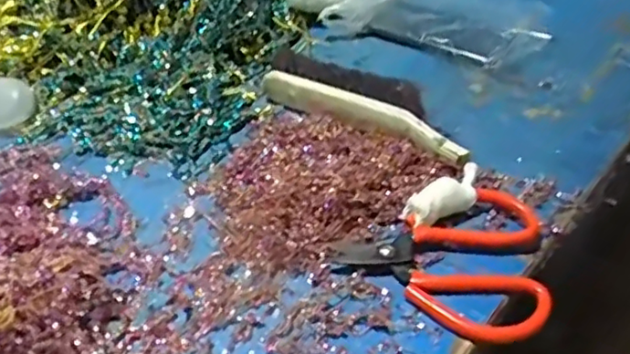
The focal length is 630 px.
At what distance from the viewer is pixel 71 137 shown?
25.72 inches

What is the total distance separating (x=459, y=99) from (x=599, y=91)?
14.0 cm

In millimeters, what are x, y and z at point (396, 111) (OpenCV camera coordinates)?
(77, -62, 594)

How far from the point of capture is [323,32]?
769 millimetres

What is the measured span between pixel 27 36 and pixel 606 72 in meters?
0.630

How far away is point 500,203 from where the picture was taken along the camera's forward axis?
1.749 ft

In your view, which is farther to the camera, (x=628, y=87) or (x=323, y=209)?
(x=628, y=87)

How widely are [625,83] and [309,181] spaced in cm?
35.5

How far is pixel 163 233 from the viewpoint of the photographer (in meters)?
0.555

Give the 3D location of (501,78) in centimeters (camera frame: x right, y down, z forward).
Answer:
(20.2, -10.7, 67.7)

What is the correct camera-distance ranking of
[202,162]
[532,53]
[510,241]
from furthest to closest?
[532,53]
[202,162]
[510,241]

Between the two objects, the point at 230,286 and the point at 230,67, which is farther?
the point at 230,67

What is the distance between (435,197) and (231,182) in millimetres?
191

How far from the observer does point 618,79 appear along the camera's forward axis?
0.650m

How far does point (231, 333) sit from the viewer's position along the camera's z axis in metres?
0.477

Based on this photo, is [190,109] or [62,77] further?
[62,77]

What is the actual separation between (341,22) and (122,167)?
31.7 centimetres

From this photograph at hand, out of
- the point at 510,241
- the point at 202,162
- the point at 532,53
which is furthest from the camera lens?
the point at 532,53

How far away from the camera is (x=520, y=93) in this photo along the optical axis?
0.659 m

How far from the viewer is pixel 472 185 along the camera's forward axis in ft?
1.777

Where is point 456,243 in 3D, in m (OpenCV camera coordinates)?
(0.116, 0.054, 0.514)

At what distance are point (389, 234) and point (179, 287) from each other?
0.587 feet

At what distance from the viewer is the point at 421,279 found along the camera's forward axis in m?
0.482
